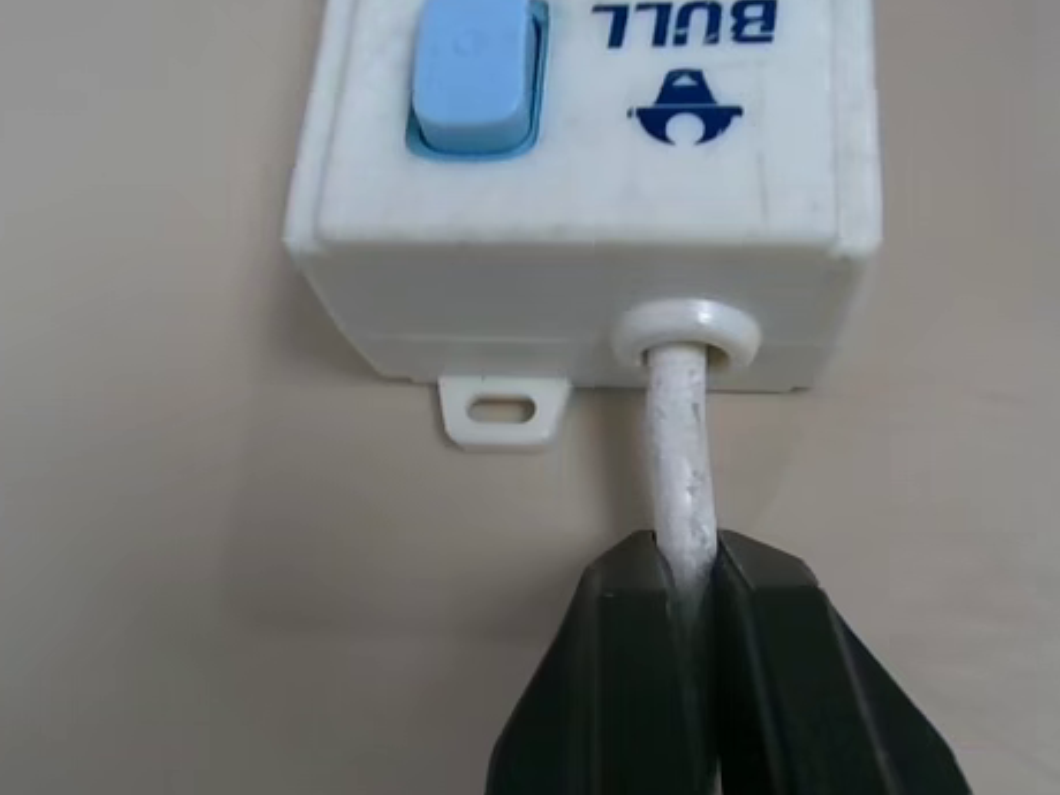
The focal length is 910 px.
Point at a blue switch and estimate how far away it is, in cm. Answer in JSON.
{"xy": [480, 56], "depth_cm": 9.1}
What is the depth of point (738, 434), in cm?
11.7
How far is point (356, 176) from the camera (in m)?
0.092
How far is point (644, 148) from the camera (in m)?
0.090
